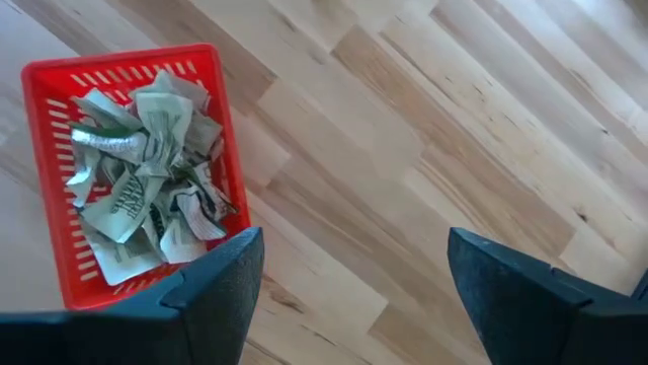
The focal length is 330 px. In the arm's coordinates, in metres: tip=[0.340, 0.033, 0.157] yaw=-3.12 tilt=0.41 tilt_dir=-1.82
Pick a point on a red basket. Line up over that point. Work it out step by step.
Red basket: at (51, 183)
Where the gripper would land: (317, 214)
Gap right in the picture ≈ -0.165 m
Gap up in the picture ≈ 0.023 m
Picture right, in the arm's axes = (cos(yaw), sin(yaw)) = (cos(-3.12), sin(-3.12)) = (-1.000, -0.022)
Picture up, in the arm's axes = (-sin(yaw), cos(yaw)) = (0.022, -1.000)
Move = gap right × picture right + gap up × picture up = -0.165 × (-1.000, -0.022) + 0.023 × (0.022, -1.000) = (0.166, -0.019) m
Goal = tip + move = (0.340, 0.033) + (0.166, -0.019) = (0.506, 0.014) m
Length of the move = √(0.166² + (-0.019)²) = 0.167 m
Lined up already (within 0.02 m)? 0.167 ≥ 0.02, so no
